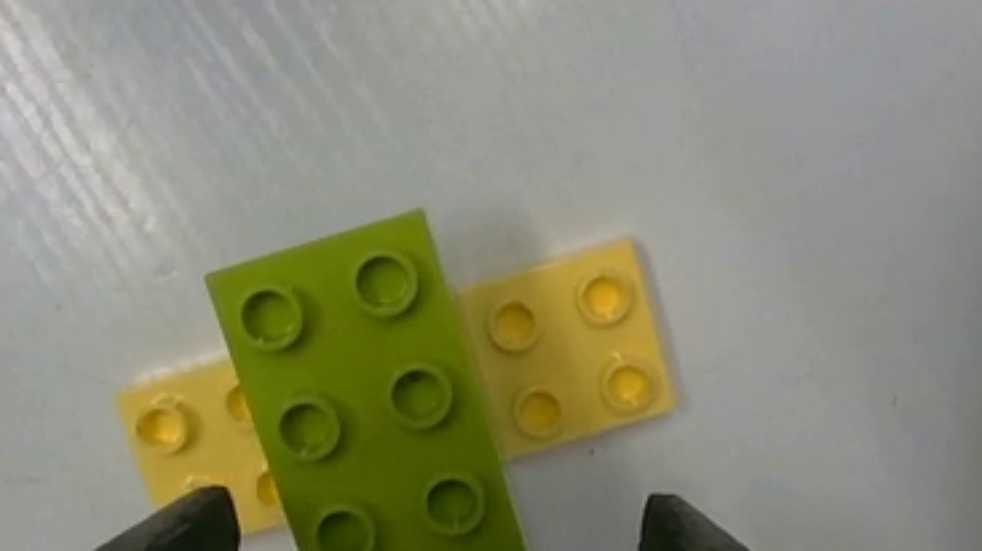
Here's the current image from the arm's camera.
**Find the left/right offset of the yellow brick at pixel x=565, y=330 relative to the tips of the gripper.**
I'd say 2.2 centimetres right.

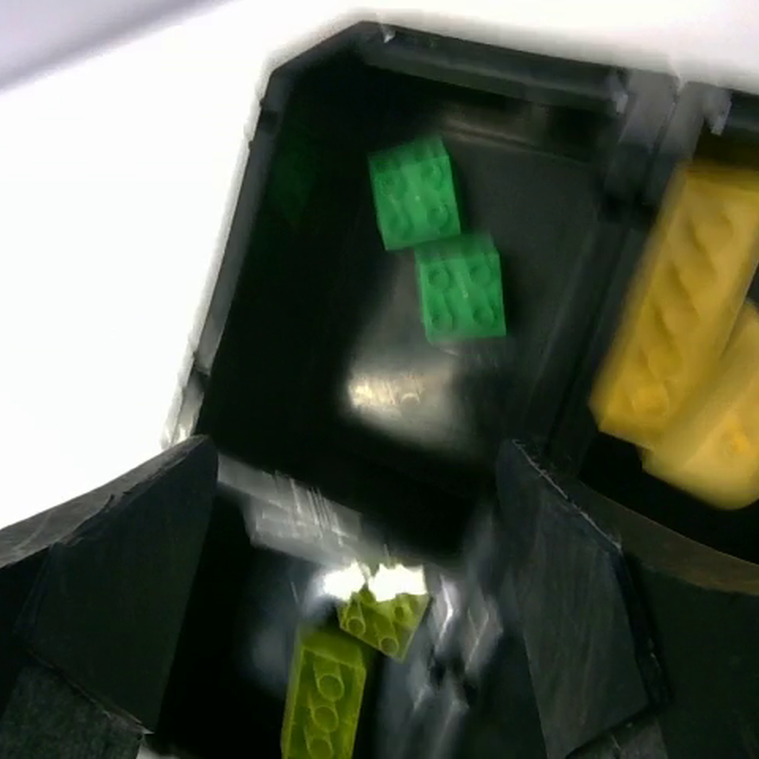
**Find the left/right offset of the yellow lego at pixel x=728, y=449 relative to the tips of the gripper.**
I'd say 12.2 centimetres right.

